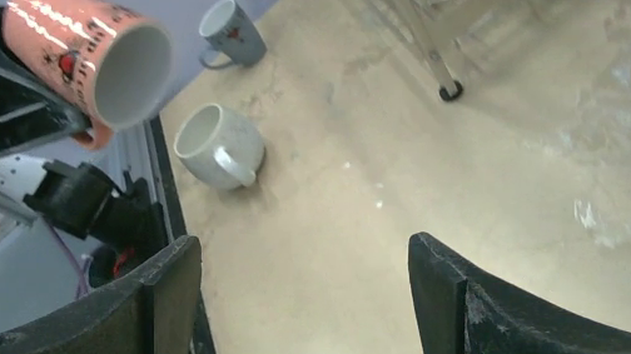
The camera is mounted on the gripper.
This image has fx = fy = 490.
Input: Sliding the handle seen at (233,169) straight sideways in the image until it meets the cup, which direction would it travel: left or right?
Output: left
Input: If I put my fingers on the right side of the cup, from the camera's view, are they between the cup and the handle?
Output: yes
